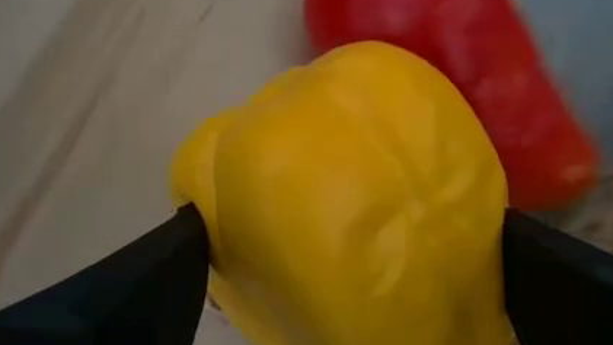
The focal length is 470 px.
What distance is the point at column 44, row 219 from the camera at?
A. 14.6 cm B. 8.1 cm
A.
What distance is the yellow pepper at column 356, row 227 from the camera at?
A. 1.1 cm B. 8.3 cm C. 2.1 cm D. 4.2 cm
B.
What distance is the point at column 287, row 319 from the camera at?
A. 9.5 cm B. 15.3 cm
A.
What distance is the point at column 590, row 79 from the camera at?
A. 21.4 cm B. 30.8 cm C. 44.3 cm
A.
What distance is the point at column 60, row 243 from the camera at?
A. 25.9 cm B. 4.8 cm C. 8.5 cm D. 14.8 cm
D.
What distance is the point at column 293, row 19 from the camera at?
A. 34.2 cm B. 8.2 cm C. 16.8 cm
C.
